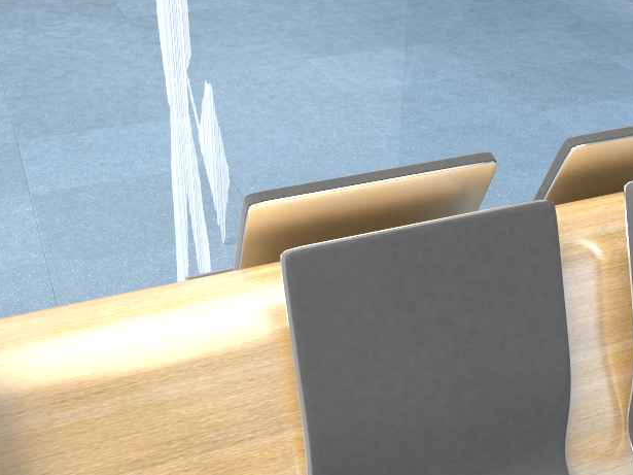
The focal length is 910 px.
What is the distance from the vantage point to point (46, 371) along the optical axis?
1.37m

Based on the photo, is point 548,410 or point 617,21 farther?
point 617,21

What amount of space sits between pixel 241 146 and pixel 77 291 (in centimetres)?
113

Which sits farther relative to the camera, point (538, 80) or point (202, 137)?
point (538, 80)

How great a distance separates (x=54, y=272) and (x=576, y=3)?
12.6 ft

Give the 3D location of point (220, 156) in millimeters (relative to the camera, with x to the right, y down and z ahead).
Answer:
(-312, -266, 2974)

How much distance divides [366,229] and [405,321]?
0.96 ft

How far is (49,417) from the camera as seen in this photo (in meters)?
1.38

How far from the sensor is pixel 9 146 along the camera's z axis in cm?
375

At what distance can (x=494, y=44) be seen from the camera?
486 cm

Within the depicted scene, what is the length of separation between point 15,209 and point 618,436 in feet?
7.63

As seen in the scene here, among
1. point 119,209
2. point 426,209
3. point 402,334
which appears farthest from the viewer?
point 119,209

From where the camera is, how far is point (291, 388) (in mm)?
1505

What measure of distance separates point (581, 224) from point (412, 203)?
32cm

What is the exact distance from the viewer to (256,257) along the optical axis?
5.50 ft

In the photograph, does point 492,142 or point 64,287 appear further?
point 492,142

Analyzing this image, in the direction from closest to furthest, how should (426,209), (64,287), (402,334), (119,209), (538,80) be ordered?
1. (402,334)
2. (426,209)
3. (64,287)
4. (119,209)
5. (538,80)

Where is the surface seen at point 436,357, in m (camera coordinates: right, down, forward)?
(0.20, 0.20, 1.51)

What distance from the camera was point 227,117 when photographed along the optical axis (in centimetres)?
402

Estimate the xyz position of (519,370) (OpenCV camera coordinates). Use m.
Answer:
(0.35, 0.23, 1.57)

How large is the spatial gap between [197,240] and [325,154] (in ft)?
3.69

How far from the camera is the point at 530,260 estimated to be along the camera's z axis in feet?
5.08

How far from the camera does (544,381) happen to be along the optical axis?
1591 millimetres
